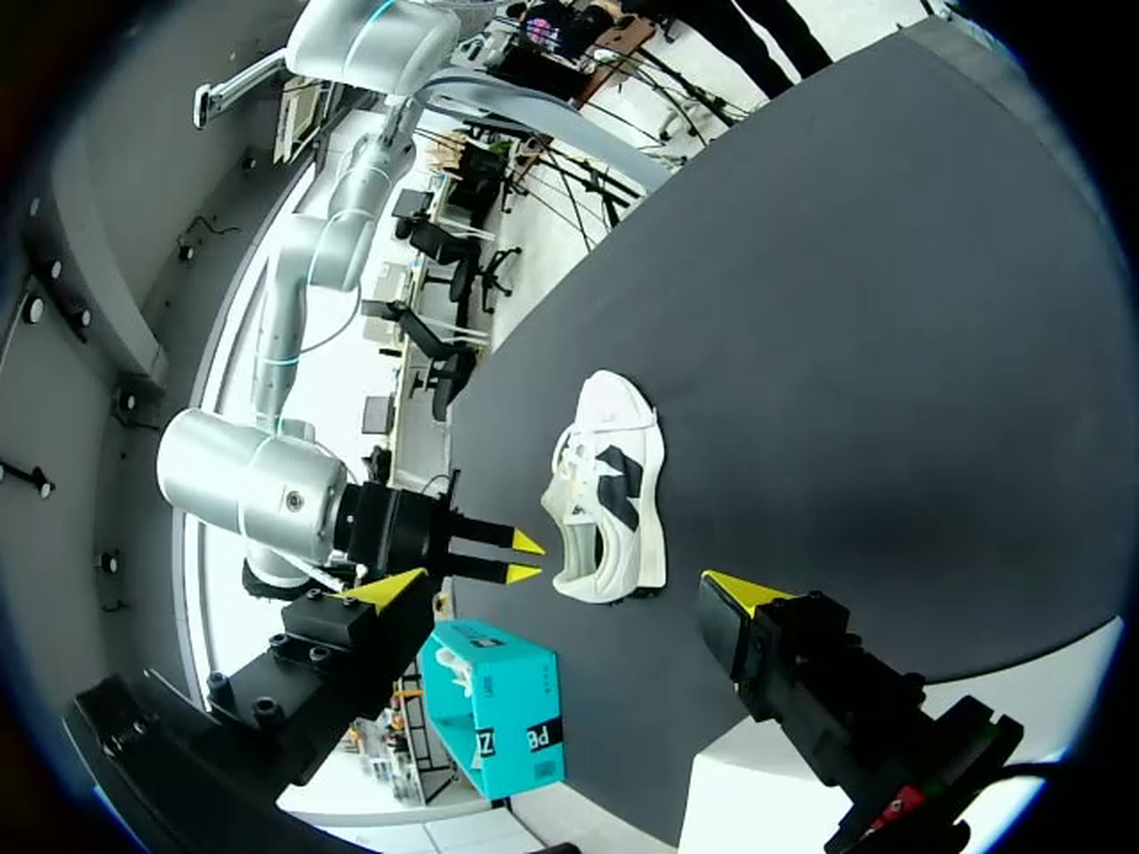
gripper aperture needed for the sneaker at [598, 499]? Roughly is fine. 12 centimeters.
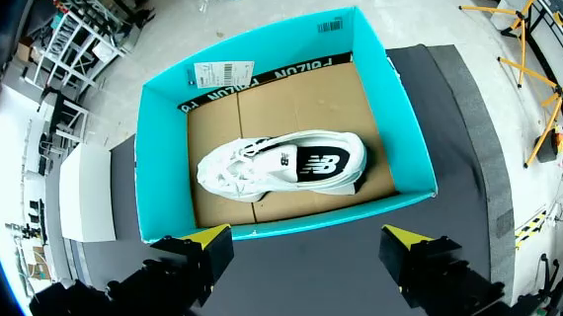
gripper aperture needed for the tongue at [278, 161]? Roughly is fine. 4 centimeters.
